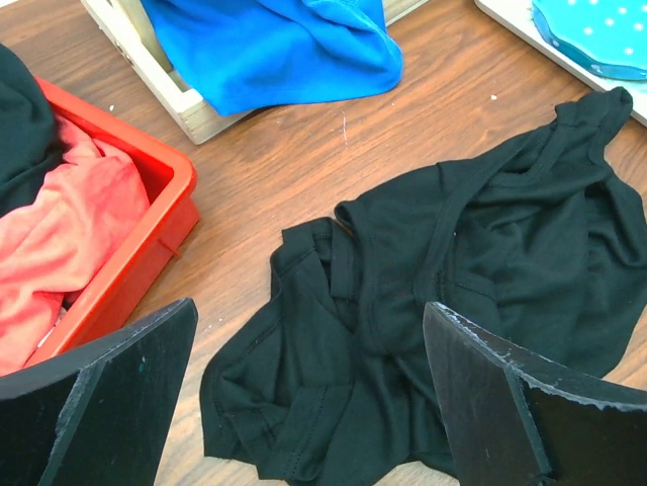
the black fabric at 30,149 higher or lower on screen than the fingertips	higher
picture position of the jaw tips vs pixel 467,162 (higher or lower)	lower
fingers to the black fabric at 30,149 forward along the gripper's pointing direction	17.0 cm
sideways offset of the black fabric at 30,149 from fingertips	21.5 cm left
